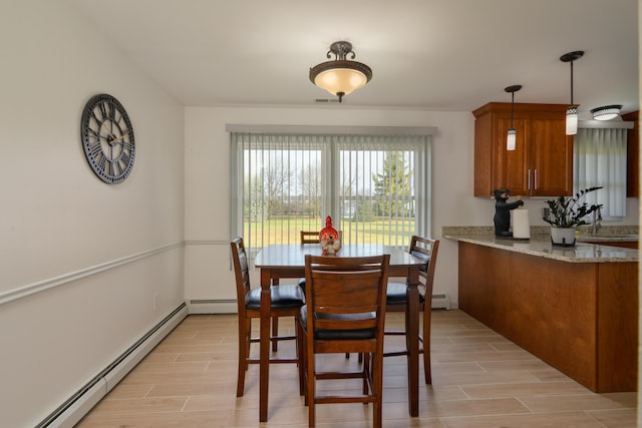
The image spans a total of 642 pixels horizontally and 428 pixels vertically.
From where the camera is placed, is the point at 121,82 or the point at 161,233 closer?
the point at 121,82

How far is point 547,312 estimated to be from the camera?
2.46 m

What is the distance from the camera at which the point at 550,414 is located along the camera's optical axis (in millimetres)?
1869

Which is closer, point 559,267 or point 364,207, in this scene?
point 559,267

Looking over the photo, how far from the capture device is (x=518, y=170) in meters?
3.49

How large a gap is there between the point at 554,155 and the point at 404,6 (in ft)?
8.97

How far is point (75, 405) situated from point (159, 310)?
4.10 feet

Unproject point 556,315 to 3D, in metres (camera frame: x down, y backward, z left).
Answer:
(0.75, -2.37, -1.73)

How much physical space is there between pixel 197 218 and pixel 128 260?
133 centimetres

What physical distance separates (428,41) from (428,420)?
2.41 meters

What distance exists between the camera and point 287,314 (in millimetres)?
1978

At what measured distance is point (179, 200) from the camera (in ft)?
11.5

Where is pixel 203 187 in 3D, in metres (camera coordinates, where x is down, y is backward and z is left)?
(-0.30, -3.69, 1.35)

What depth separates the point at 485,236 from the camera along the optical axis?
12.5 feet

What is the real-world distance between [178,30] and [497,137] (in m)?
3.19

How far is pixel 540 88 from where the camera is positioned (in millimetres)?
3086

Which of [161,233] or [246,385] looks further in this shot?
[161,233]

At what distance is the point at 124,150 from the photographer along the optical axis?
2342 mm

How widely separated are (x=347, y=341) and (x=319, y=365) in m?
0.97

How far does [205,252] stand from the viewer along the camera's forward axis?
371 centimetres

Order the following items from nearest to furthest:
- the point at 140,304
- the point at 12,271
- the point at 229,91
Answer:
the point at 12,271, the point at 140,304, the point at 229,91

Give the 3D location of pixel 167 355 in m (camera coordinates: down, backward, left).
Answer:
(1.15, -2.61, 1.25)

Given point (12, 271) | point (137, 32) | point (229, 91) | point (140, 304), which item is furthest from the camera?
point (229, 91)
